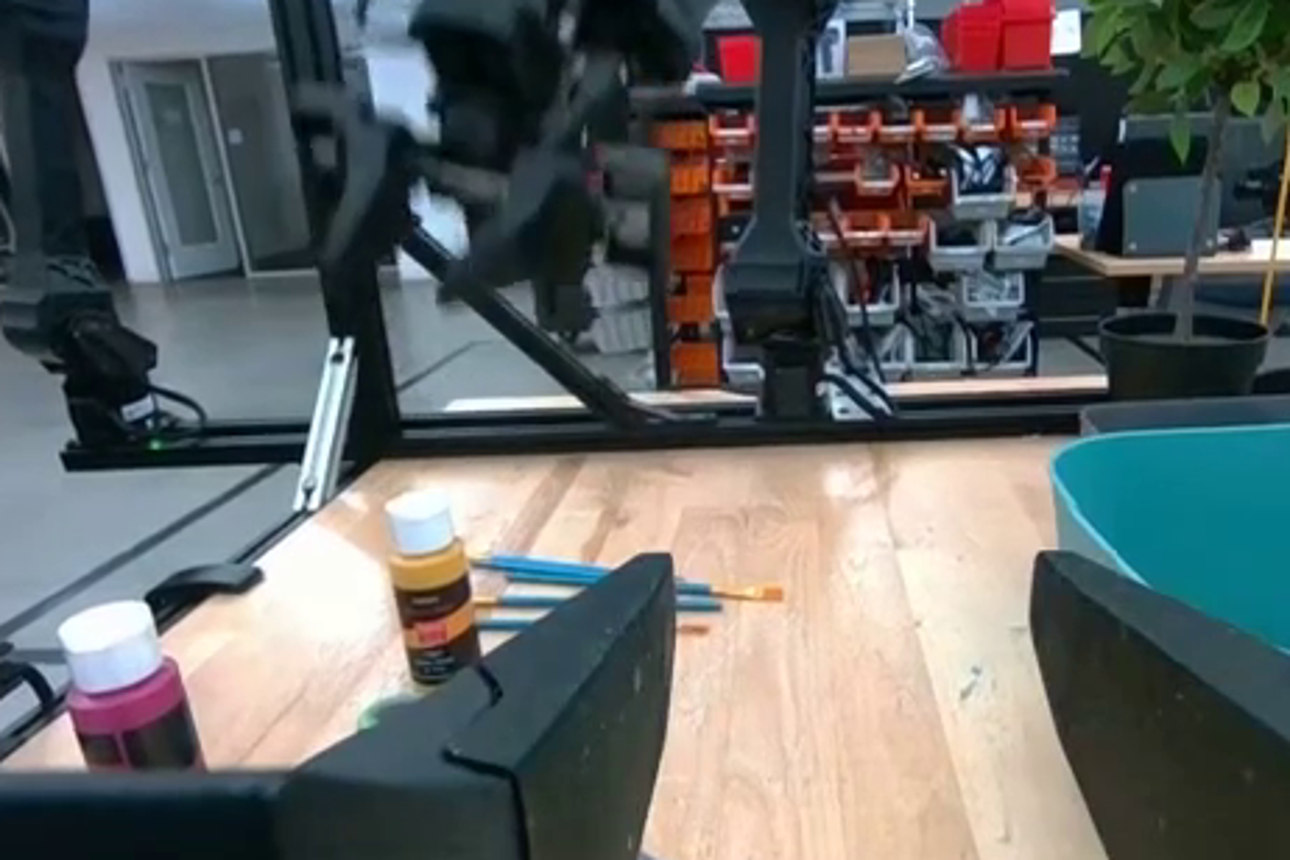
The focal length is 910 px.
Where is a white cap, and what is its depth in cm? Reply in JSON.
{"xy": [110, 632], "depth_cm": 26.0}
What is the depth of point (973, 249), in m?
2.248
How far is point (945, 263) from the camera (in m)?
2.267
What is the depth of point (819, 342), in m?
0.755
